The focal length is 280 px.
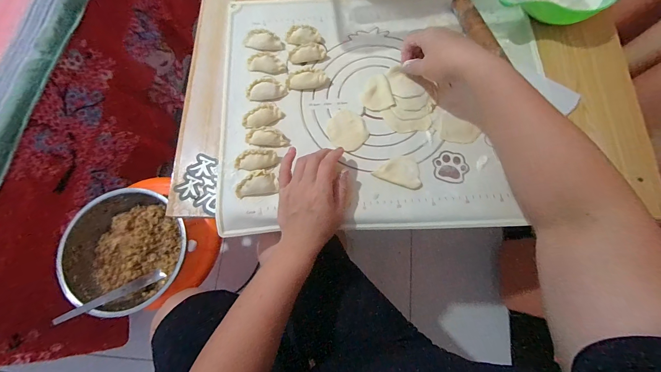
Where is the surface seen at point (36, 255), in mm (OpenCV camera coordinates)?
(-561, 132, 541)

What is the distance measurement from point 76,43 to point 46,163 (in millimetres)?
261

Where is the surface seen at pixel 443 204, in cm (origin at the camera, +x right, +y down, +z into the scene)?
(15.4, 2.5, 38.9)

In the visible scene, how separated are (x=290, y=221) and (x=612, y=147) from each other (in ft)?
1.571

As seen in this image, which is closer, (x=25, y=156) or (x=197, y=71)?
(x=197, y=71)

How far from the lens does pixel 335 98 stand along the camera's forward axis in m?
0.437

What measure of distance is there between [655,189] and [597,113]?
130mm

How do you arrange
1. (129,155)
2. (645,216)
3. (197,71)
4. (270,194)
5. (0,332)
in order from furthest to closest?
1. (129,155)
2. (0,332)
3. (197,71)
4. (270,194)
5. (645,216)

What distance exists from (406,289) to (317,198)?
2.213ft

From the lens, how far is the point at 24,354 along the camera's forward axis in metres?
0.520

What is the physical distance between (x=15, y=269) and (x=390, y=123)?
0.708 metres

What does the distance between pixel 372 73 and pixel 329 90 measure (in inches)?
2.88

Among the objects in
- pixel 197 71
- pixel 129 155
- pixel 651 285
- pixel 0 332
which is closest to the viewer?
pixel 651 285

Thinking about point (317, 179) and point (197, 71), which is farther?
point (197, 71)

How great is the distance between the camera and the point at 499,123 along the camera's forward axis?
31.9 cm

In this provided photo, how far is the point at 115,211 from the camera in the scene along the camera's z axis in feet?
1.903

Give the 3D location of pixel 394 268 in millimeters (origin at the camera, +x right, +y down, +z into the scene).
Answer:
(201, 262, 896)

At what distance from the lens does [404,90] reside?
0.429m

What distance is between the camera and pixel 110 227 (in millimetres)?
579

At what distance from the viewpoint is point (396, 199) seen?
0.393 metres

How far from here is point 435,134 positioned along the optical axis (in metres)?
0.418

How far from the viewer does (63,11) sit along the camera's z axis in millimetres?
575

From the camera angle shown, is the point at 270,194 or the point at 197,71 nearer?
the point at 270,194
